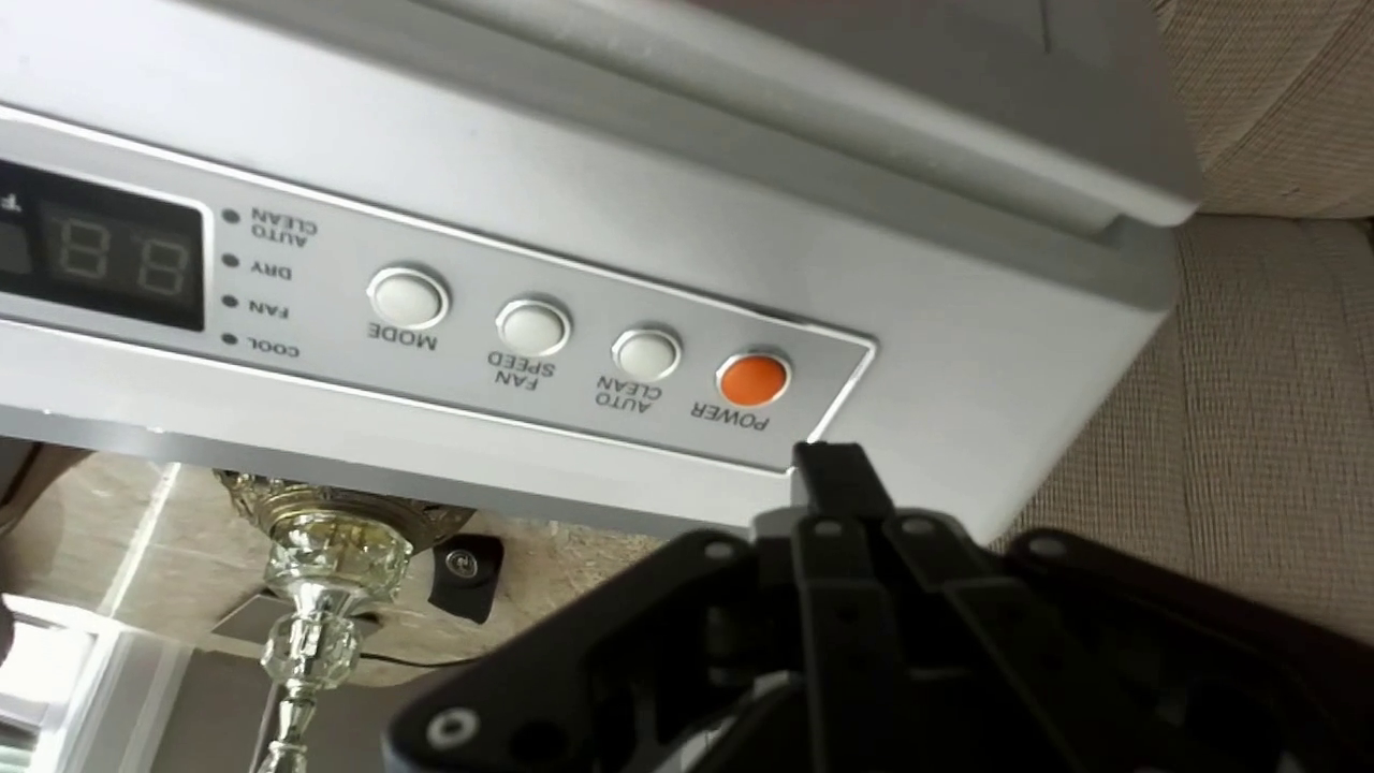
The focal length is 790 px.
(1) Let me know the depth of the orange POWER button. (Unit: inches) A rough figure will do. Return JSON.
Solution: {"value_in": 7}
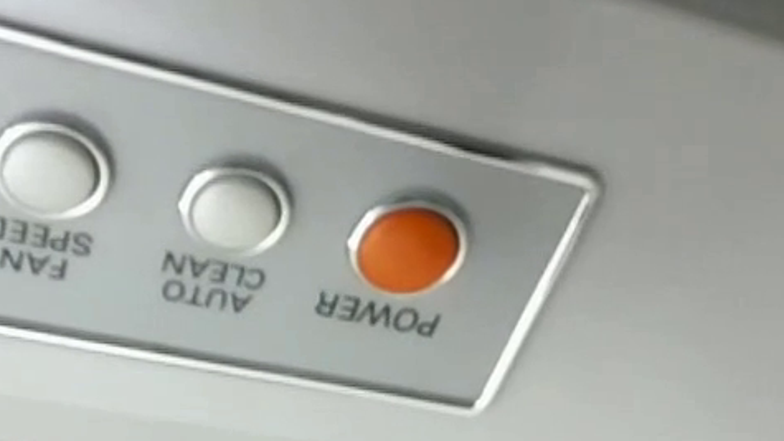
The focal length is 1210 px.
(2) Let me know the depth of the orange power button. (Unit: inches) A rough figure will do. Return JSON.
Solution: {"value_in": 7}
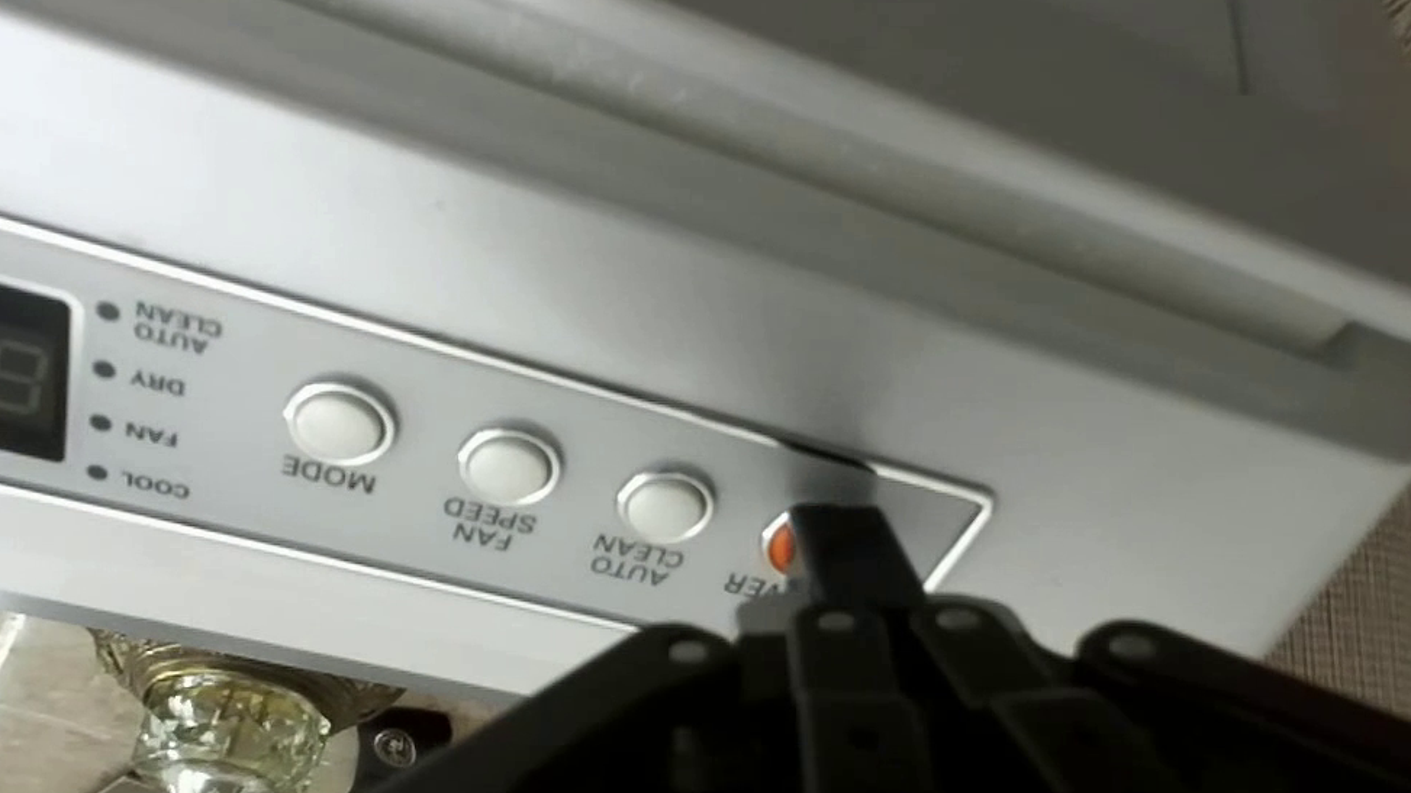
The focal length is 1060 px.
(3) Let me know the depth of the MODE button. (Unit: inches) A rough figure will do. Return JSON.
Solution: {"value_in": 6}
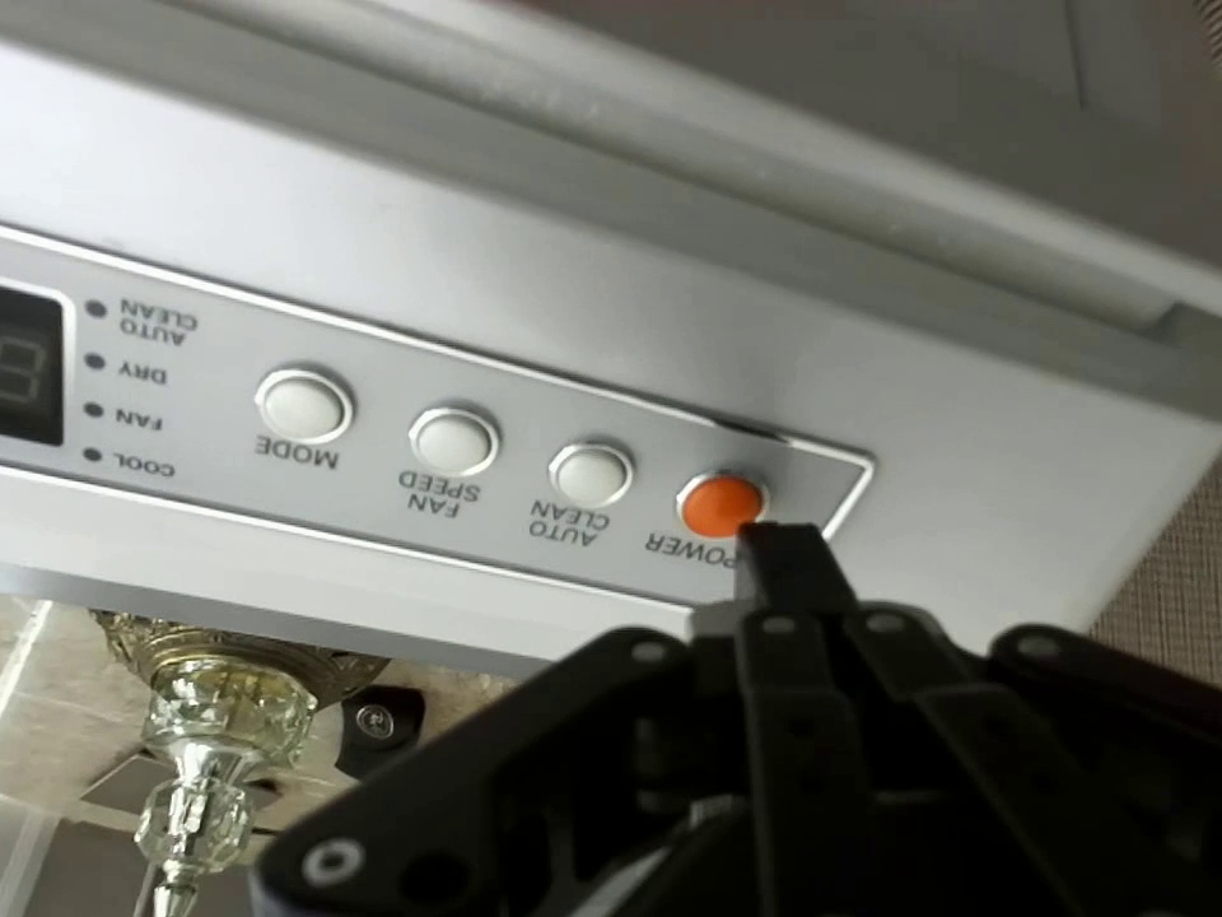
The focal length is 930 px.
(4) Let me know the depth of the orange power button. (Unit: inches) A rough figure will do. Return JSON.
Solution: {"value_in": 7}
